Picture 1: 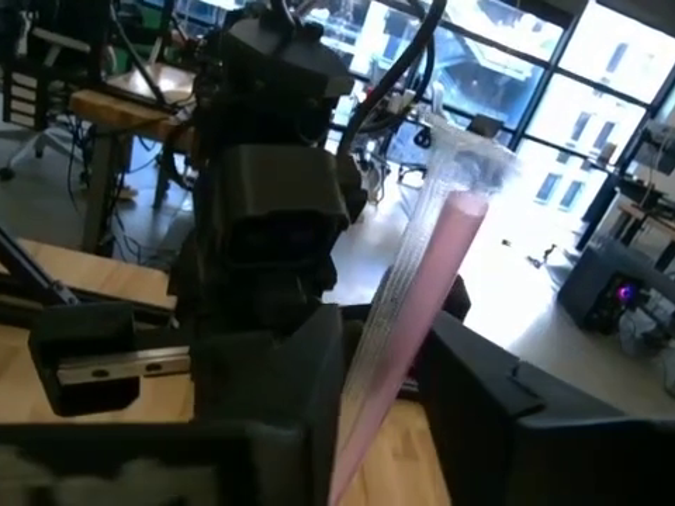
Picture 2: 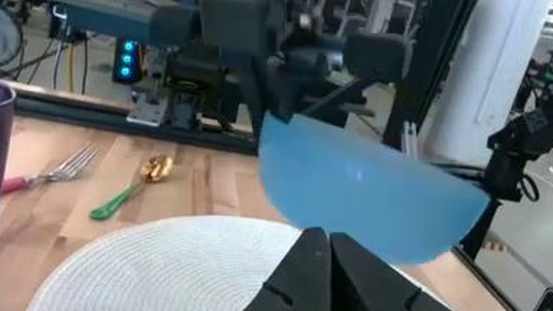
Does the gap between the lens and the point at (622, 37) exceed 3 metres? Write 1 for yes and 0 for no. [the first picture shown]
1
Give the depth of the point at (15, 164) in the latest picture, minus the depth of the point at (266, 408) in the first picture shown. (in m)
0.36
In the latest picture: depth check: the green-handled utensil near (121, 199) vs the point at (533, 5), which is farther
point at (533, 5)
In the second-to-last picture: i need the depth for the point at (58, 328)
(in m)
0.17
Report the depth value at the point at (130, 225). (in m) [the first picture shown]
2.41
